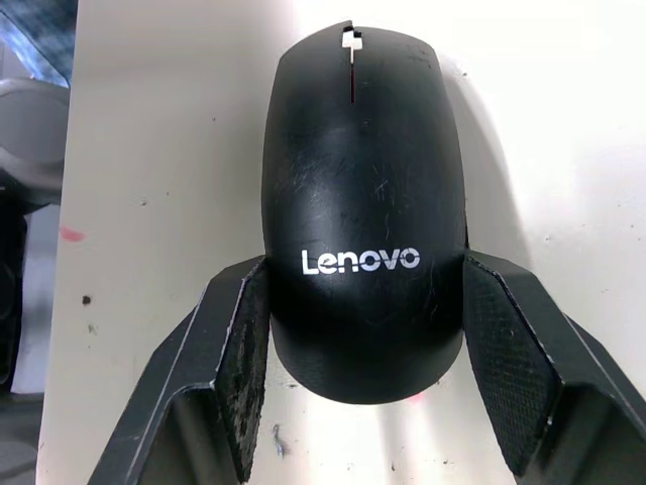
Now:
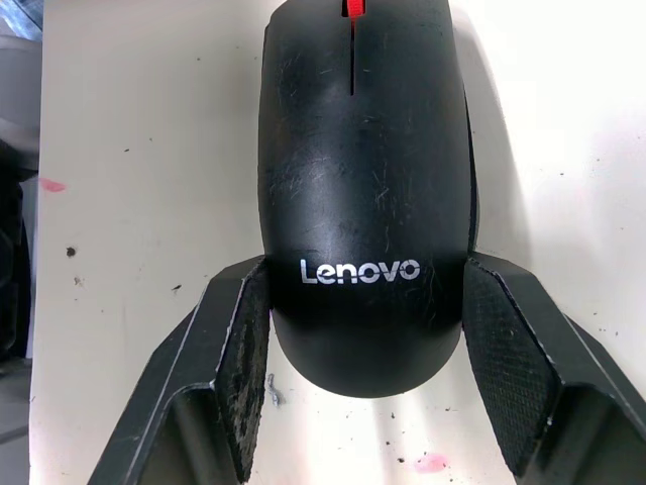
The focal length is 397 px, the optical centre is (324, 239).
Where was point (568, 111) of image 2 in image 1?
[555, 184]
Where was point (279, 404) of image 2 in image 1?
[283, 455]
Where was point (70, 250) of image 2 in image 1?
[85, 298]
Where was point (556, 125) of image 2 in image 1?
[544, 196]
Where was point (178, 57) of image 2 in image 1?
[196, 119]
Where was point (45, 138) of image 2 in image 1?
[67, 190]
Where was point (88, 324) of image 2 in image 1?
[100, 372]
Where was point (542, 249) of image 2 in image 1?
hidden
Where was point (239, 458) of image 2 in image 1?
on the gripper
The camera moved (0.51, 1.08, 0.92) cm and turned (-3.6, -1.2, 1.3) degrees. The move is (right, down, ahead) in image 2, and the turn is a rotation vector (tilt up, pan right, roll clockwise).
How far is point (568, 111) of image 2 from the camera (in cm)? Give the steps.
Same point in image 1: (555, 184)
Lens distortion: small
Without the rotation = (555, 184) rotated by (3.6, 1.2, -1.3) degrees = (567, 152)
Disparity in y = 152 - 111 = 41 px
Pixels from centre = 152 - 239 = -87 px
Depth = (focal length · move down - pixels from centre · move ahead) / disparity = (397 · 1.08 - (-87) · 0.92) / 41 = (428.76 - (-80.04)) / 41 = 508.8 / 41 = 12.4 cm
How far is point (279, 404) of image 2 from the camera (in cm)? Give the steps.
Same point in image 1: (283, 455)
Lens distortion: small
Without the rotation = (283, 455) rotated by (3.6, 1.2, -1.3) degrees = (297, 424)
Disparity in y = 424 - 404 = 20 px
Pixels from centre = 424 - 239 = 185 px
Depth = (focal length · move down - pixels from centre · move ahead) / disparity = (397 · 1.08 - 185 · 0.92) / 20 = (428.76 - 170.2) / 20 = 258.56 / 20 = 12.9 cm
